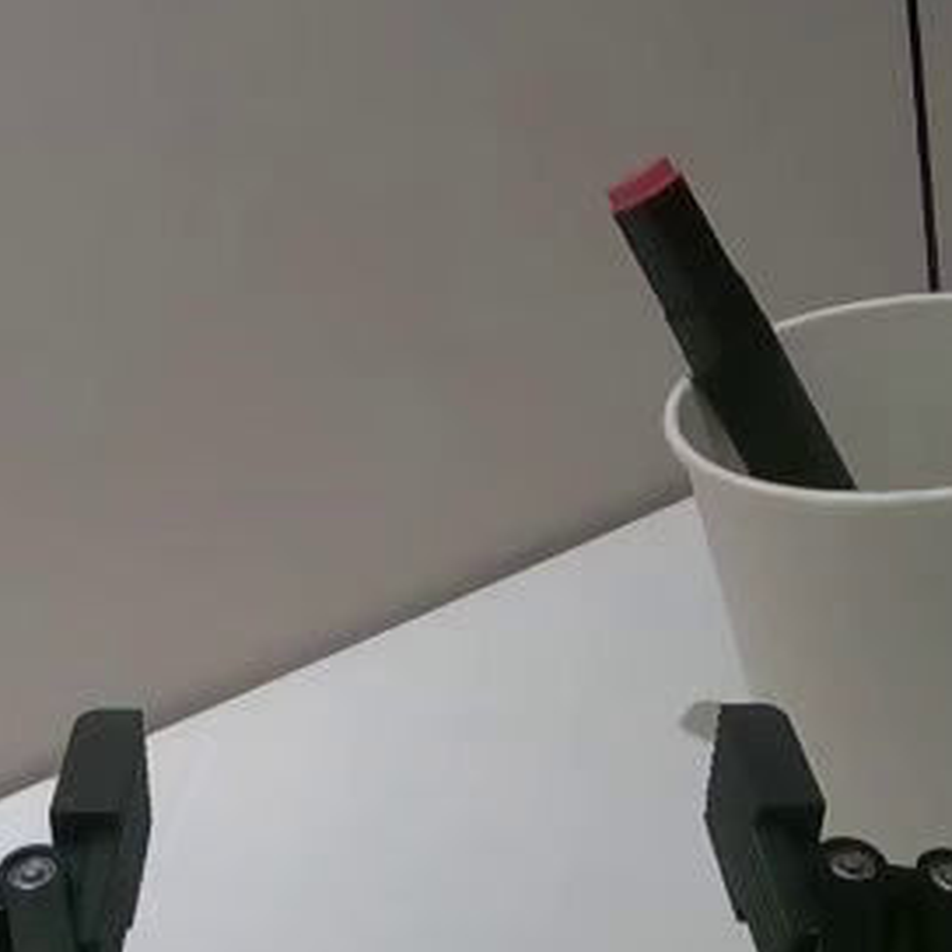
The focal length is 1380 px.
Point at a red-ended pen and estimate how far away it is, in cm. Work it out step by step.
Location: (740, 365)
Endpoints: (686, 361), (763, 319)
Span in the image = √((763 - 686)² + (361 - 319)²) = 88 px
Physical span ≈ 1.7 cm
Depth = focal length · physical span / span in the image = 1380 · 1.7 / 88 = 26.7 cm
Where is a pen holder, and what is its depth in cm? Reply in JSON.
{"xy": [932, 617], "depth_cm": 23.2}
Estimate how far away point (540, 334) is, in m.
0.436
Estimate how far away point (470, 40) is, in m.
0.395
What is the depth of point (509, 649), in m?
0.414
